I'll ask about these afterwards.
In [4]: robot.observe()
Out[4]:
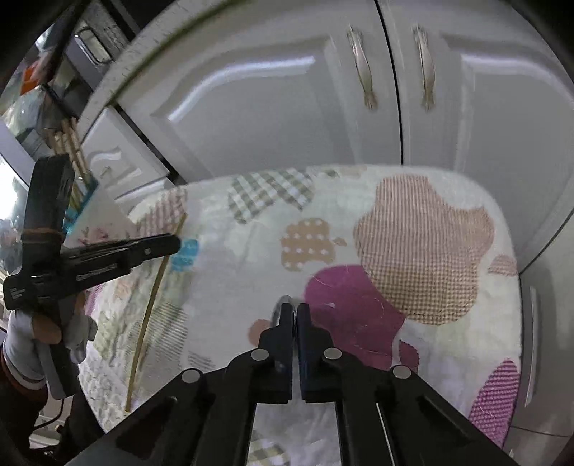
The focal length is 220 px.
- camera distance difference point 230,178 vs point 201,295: 77 mm
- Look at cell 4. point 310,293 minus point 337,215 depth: -24 mm
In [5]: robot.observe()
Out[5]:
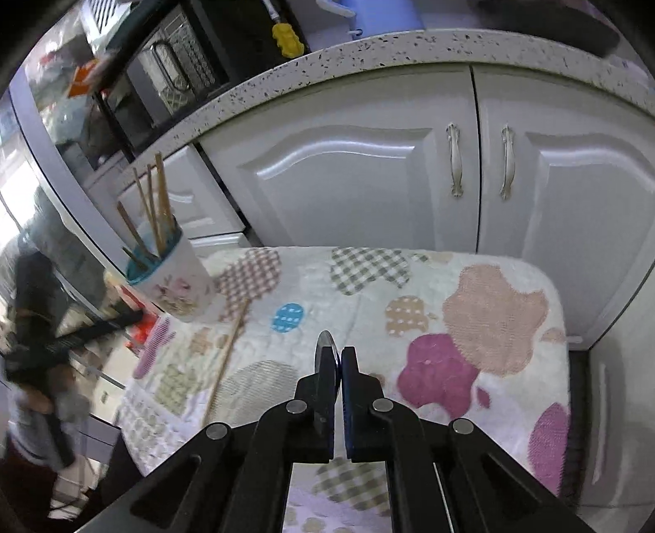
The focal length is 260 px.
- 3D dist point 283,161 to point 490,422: 428 mm
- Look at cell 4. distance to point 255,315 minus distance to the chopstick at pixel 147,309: -47 mm
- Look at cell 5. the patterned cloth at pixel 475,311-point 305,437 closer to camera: point 305,437
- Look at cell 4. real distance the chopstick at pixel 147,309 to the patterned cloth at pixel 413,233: 273 mm
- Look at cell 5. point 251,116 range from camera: 325 mm
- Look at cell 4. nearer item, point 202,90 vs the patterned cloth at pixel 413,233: the patterned cloth at pixel 413,233
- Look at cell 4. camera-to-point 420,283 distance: 129 mm
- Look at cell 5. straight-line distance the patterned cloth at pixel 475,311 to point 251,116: 389 mm
